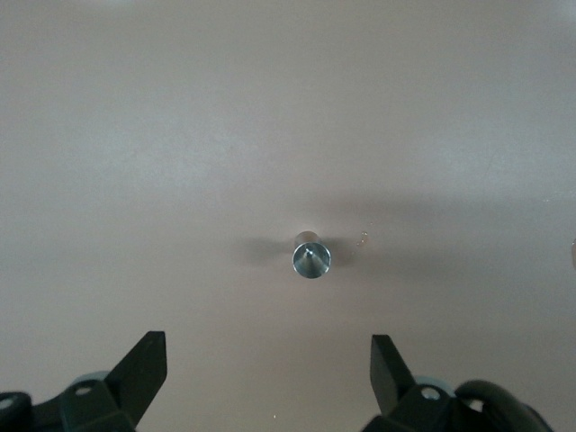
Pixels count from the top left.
Give me the range from the camera to the small steel jigger at pixel (311, 257). I need it in millimetres. No need to be exact. Number only. Answer: 443
Sideways adjustment for the small steel jigger at pixel (311, 257)? I need it in millimetres. No need to be exact. Answer: right by 36
